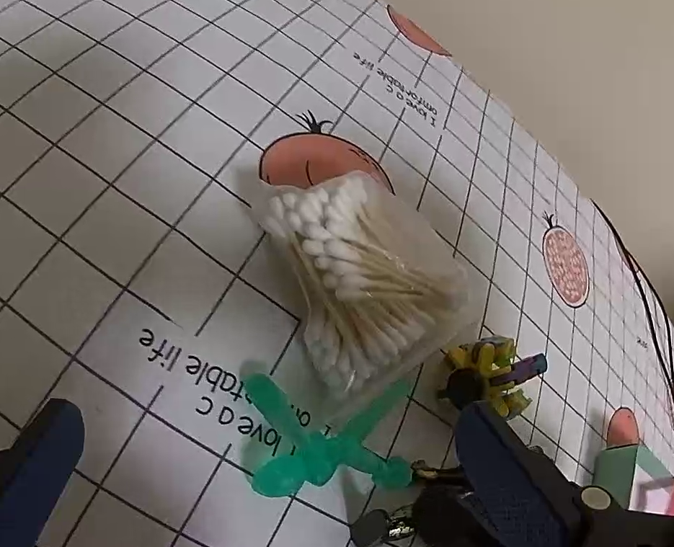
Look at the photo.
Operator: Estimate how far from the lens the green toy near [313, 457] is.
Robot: I'd estimate 13.6 centimetres.
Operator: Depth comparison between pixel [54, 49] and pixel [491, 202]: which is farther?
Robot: Pixel [491, 202] is farther.
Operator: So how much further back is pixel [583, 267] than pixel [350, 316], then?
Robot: By about 13.6 centimetres.
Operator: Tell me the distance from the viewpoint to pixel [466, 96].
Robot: 29.1 centimetres.
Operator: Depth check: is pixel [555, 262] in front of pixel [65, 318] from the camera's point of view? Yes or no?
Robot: no
